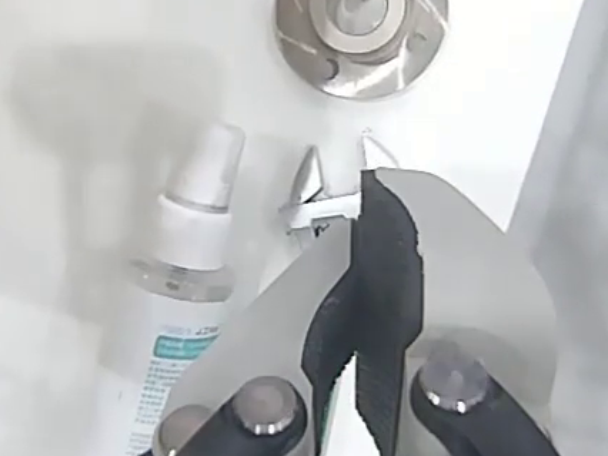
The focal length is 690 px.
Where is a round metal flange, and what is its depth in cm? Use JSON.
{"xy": [358, 7], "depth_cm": 21.4}
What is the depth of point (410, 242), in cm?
11.0
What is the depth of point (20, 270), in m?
0.26
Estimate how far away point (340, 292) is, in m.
0.12
